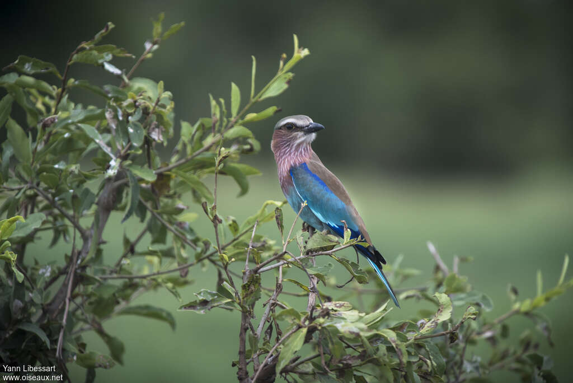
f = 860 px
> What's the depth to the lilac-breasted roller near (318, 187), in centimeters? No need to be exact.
About 113 cm.
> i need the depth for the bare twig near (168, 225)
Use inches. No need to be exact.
The camera is 44 in from the bare twig near (168, 225).
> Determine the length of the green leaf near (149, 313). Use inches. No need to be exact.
It's 3 in long.
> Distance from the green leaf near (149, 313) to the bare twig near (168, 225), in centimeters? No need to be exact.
~13 cm
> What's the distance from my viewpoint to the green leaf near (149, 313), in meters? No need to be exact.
Roughly 1.16 m.
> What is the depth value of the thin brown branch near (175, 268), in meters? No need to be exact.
The depth is 1.13 m.
